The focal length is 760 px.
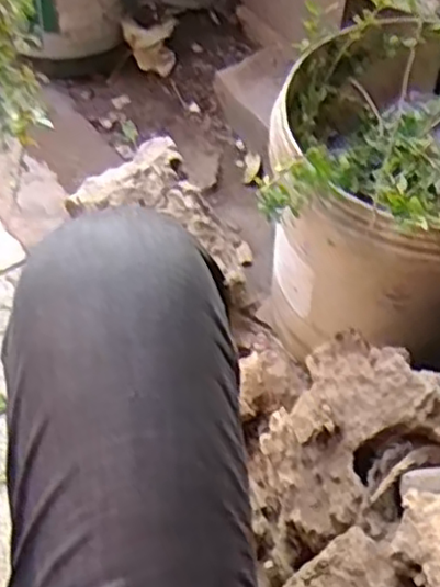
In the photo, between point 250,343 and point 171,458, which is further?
point 250,343

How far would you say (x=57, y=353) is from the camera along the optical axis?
0.419m

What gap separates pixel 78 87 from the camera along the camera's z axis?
131.3cm

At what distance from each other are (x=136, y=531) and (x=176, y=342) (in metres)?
0.104

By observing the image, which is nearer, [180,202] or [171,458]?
[171,458]

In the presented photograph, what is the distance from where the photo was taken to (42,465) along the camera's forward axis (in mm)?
424

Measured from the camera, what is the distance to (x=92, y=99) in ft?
4.179

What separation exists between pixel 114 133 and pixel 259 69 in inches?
10.27

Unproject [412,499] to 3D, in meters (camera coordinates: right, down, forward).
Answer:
(0.147, 0.158, 0.577)

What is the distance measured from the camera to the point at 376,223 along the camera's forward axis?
0.660m

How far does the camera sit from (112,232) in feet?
1.447

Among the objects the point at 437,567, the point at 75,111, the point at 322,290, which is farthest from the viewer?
the point at 75,111

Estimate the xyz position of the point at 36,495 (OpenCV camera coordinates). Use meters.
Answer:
(-0.105, 0.116, 0.429)

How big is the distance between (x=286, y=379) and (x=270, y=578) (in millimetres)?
235

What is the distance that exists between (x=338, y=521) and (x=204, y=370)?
0.991ft

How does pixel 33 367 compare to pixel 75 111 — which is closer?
pixel 33 367

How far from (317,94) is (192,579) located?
53.5cm

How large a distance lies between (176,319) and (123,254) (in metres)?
0.048

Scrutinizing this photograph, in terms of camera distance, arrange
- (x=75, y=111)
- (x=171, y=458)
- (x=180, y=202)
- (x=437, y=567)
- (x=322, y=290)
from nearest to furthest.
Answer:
(x=171, y=458)
(x=437, y=567)
(x=322, y=290)
(x=180, y=202)
(x=75, y=111)

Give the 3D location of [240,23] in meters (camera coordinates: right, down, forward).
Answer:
(0.035, -0.459, 1.305)

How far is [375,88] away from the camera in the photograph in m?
0.848

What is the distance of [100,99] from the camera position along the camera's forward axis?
1.276 meters

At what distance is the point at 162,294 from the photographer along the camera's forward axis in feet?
1.409
